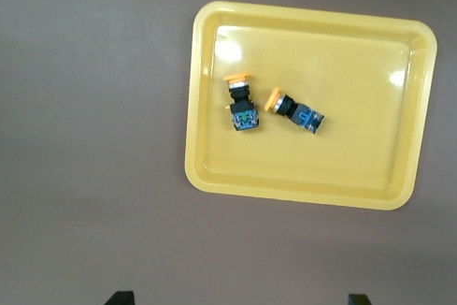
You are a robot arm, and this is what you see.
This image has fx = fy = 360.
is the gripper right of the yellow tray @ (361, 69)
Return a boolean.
false
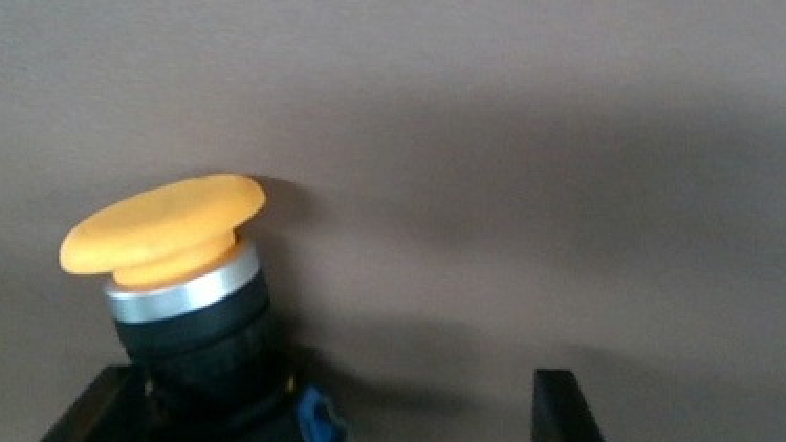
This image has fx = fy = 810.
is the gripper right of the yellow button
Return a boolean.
true
